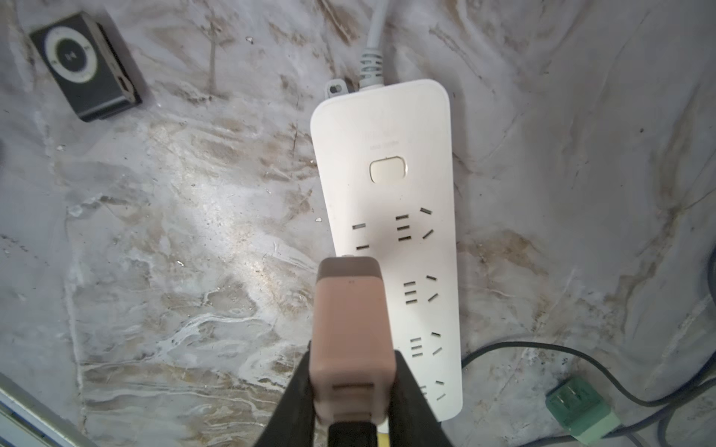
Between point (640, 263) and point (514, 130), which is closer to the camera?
point (514, 130)

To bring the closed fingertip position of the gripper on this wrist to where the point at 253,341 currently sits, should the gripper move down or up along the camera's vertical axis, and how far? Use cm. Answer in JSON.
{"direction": "down", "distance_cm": 3.7}

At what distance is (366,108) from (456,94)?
65mm

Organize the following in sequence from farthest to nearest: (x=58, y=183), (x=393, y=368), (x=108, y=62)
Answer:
(x=58, y=183), (x=108, y=62), (x=393, y=368)

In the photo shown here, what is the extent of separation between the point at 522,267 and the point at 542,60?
0.435 ft

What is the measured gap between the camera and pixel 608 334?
0.22 metres

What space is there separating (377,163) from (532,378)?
0.805 ft

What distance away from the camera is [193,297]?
182 millimetres

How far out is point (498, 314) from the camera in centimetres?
20.7

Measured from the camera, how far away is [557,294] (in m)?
0.20

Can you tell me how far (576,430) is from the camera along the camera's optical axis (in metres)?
0.21

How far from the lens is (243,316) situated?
7.45 inches

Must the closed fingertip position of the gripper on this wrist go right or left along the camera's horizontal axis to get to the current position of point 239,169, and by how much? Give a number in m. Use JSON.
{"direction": "left", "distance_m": 0.071}

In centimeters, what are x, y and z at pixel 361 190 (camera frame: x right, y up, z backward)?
(0.5, 1.6, -13.8)

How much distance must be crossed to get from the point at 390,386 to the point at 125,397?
25.3 cm

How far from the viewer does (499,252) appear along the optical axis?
18.9cm

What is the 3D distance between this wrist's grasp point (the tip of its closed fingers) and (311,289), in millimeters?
97

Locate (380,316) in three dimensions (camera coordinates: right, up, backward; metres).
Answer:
(0.009, -0.028, -0.079)

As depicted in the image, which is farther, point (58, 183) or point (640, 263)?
point (640, 263)

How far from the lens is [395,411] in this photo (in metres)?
0.08

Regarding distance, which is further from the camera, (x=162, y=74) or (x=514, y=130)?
(x=514, y=130)

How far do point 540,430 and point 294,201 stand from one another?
1.066ft

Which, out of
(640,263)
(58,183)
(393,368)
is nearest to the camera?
(393,368)

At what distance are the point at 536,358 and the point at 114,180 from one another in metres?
0.35

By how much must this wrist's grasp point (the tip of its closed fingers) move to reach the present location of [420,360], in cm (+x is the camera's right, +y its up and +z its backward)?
(4.6, -3.9, -7.8)

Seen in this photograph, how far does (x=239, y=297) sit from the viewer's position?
184 mm

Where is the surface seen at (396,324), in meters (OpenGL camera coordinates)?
(0.029, -0.062, -0.163)
